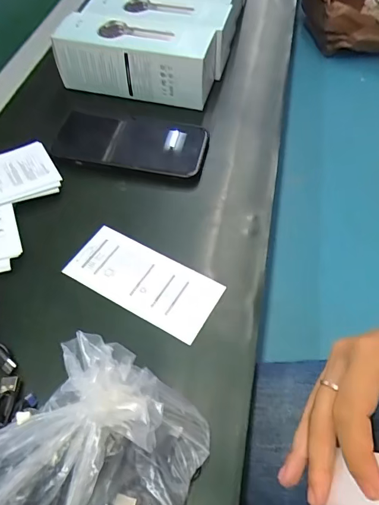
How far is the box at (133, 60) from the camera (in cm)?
43.7
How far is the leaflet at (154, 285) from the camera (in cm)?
31.3
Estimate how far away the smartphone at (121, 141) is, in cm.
39.0
